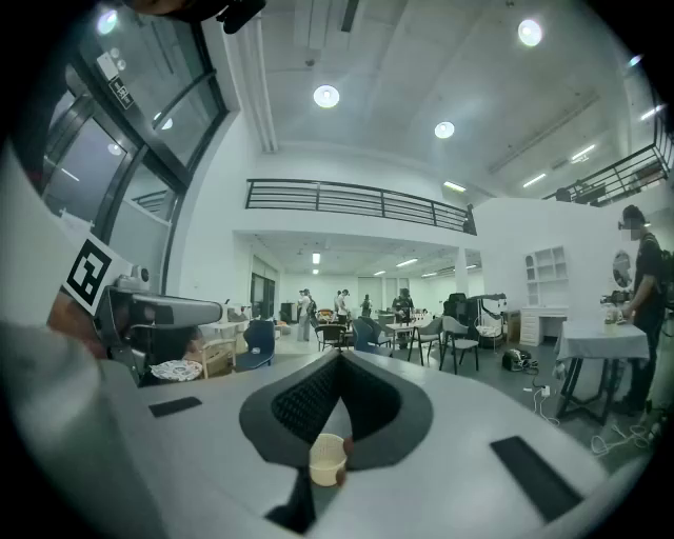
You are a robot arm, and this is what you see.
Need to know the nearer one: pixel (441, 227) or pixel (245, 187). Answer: Pixel (245, 187)
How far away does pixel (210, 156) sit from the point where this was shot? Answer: 1.84 m
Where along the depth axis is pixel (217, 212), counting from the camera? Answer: 2.32 m
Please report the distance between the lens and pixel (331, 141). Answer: 3.61 m
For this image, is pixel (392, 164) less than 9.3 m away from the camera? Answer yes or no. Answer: Yes
